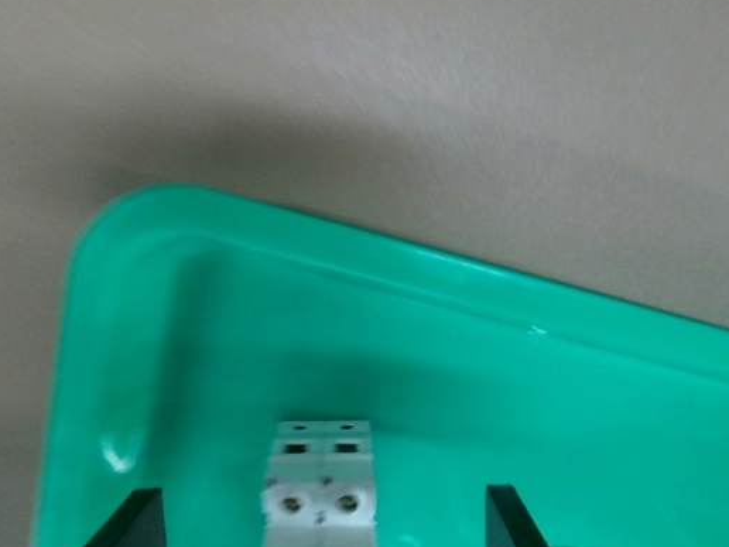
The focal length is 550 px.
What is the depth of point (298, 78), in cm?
17.1
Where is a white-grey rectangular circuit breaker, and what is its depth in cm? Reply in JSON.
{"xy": [318, 543], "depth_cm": 16.1}
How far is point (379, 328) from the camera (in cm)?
19.6
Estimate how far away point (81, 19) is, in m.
0.164
